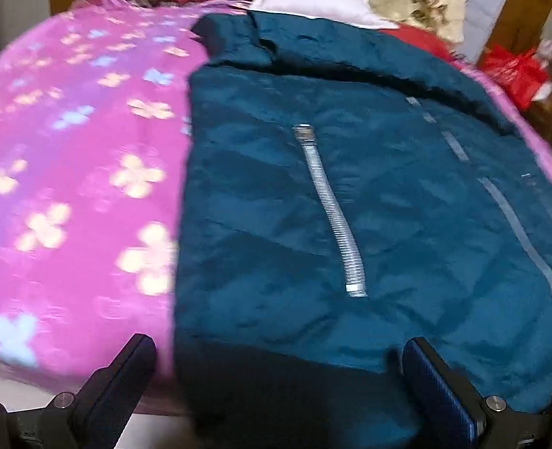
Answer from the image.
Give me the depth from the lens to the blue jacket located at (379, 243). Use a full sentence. The blue jacket located at (379, 243) lies at roughly 162 millimetres from the camera.
